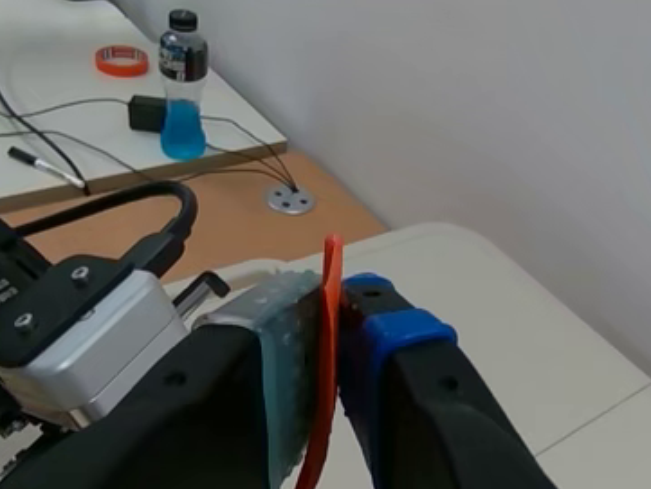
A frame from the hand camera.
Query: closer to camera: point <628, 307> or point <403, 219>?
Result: Point <628, 307>.
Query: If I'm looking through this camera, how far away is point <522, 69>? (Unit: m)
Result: About 0.784 metres.
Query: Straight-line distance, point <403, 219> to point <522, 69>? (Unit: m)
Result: About 0.323 metres.
